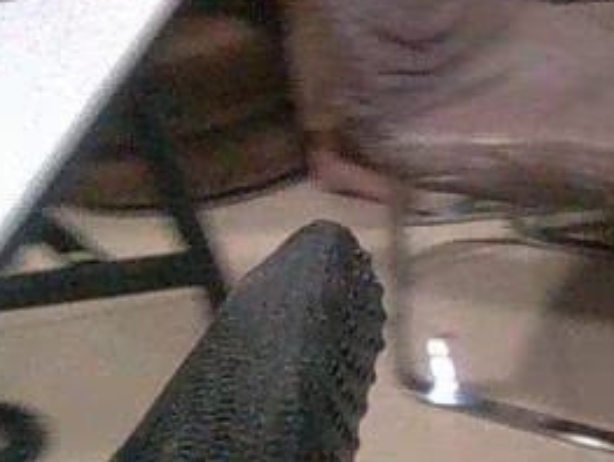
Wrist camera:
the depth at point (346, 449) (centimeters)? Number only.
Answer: 8.2
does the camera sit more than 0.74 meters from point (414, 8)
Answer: yes
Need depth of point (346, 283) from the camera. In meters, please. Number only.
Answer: 0.089
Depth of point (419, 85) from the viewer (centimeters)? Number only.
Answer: 108.0
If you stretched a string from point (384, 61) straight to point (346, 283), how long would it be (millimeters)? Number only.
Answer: 975
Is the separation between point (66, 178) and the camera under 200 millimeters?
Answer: no
